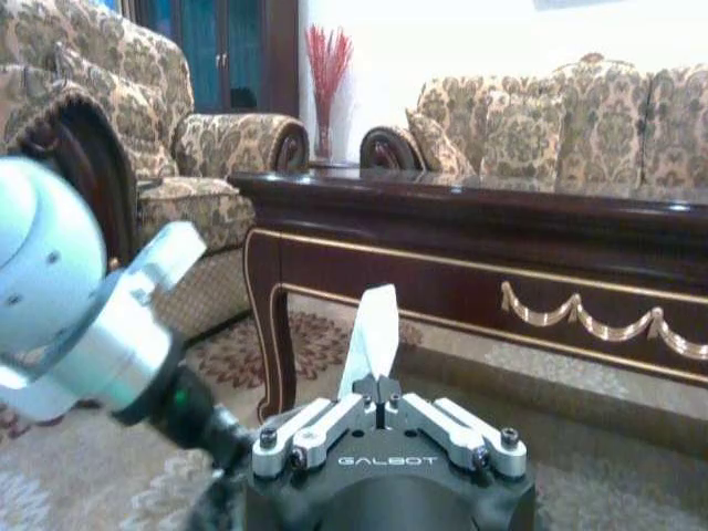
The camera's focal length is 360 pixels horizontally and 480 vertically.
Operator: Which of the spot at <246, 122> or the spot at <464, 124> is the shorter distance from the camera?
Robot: spot at <246, 122>
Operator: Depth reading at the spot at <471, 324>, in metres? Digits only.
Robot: 0.67
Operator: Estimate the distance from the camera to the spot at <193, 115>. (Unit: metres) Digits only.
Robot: 1.77
